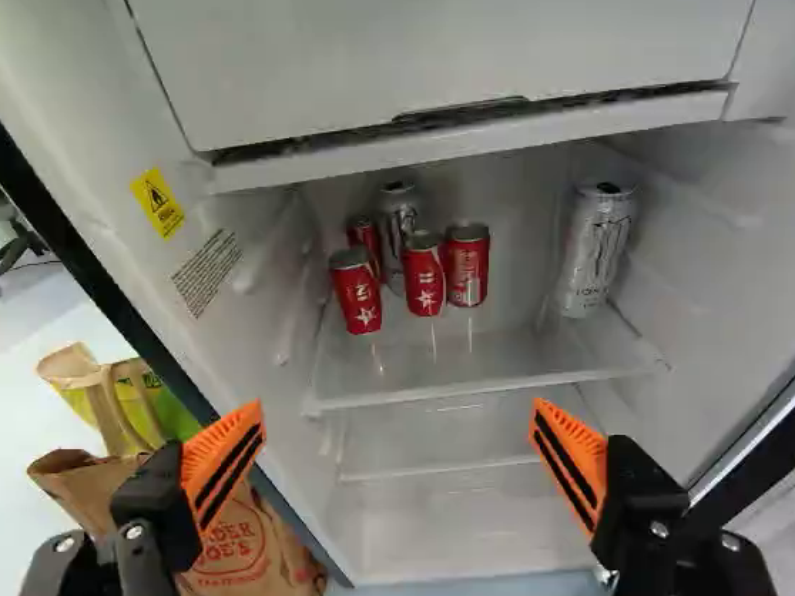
If the robot picked up the tall silver can at (399, 200), it would carry it to the tall pale can at (596, 248) by moving it to the right in the frame.
If the robot picked up the tall pale can at (596, 248), it would carry it to the yellow warning sticker by moving it to the left in the frame.
Distance to the camera of the yellow warning sticker, compared with the tall silver can at (399, 200): closer.
the tall pale can at (596, 248) is the destination; in depth from the camera, the yellow warning sticker goes farther
